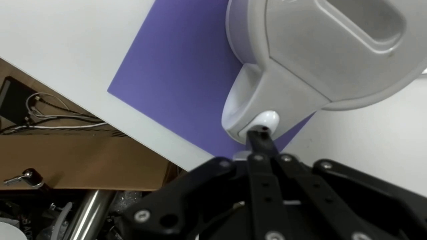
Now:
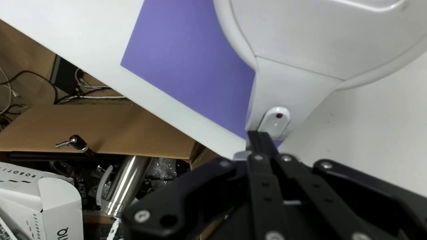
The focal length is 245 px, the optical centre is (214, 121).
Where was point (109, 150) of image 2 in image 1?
[68, 185]
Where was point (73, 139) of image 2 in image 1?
[27, 173]
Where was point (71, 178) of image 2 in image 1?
[16, 221]
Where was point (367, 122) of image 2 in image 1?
[340, 146]
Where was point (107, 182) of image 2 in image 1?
[64, 222]
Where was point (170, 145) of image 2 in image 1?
[139, 176]
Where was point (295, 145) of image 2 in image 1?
hidden
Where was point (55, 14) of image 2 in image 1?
[37, 36]
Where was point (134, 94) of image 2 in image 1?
[118, 121]
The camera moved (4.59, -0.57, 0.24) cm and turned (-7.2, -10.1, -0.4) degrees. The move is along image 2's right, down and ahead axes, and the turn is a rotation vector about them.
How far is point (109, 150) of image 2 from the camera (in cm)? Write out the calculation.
Match in image 1: (68, 185)
Lens distortion: small
With the camera's turn undone = (68, 185) rotated by (7.2, 10.1, 0.4) degrees = (124, 148)
Disparity in x = 124 − 109 = 15 px
Pixels from centre = 124 − 214 = -90 px
Depth = (focal length × move right − pixels from centre × move ahead) ÷ disparity = (245 × 4.59 − (-90) × 0.24) ÷ 15 = (1124.55 − (-21.6)) ÷ 15 = 1146.15 ÷ 15 = 76.4 cm
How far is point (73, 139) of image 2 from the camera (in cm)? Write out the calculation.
Match in image 1: (27, 173)
Lens distortion: small
With the camera's turn undone = (27, 173) rotated by (7.2, 10.1, 0.4) degrees = (90, 137)
Disparity in x = 90 − 73 = 17 px
Pixels from centre = 90 − 214 = -124 px
Depth = (focal length × move right − pixels from centre × move ahead) ÷ disparity = (245 × 4.59 − (-124) × 0.24) ÷ 17 = (1124.55 − (-29.76)) ÷ 17 = 1154.31 ÷ 17 = 67.9 cm
